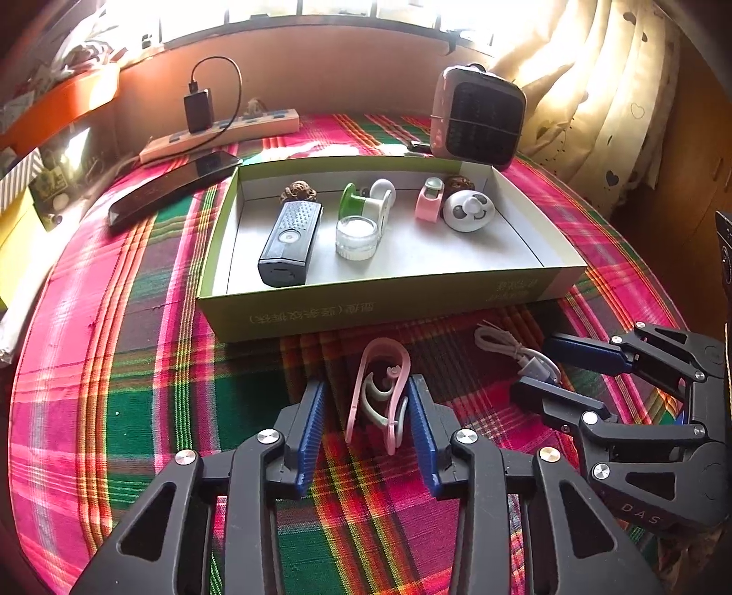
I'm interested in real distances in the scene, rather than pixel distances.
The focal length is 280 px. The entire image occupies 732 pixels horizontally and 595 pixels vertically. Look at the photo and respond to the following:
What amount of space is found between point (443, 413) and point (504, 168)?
1.130 ft

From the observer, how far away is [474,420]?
124 mm

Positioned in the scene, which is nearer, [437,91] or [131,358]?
[131,358]

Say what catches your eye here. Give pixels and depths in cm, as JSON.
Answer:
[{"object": "green box", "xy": [380, 311], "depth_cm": 14.0}, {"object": "pink clip", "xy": [380, 394], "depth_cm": 12.3}]

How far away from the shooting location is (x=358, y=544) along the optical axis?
86 millimetres

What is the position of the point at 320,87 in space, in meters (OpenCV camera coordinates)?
(-0.089, -0.431, 0.411)

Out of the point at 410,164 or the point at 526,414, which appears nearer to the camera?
the point at 526,414

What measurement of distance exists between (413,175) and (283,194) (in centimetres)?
11.9

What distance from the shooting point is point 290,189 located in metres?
0.184

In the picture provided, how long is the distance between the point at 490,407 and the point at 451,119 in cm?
29.9

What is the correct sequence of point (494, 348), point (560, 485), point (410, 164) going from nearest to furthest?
point (560, 485)
point (494, 348)
point (410, 164)

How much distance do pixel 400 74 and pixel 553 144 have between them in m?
0.454

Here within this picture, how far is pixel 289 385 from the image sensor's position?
128mm

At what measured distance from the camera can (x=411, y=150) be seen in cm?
32.8

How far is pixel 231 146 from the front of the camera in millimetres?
315

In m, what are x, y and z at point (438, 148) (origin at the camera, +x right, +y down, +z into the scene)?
(0.087, -0.197, 0.292)

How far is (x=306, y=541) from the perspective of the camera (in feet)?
0.278

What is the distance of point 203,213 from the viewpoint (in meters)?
0.207
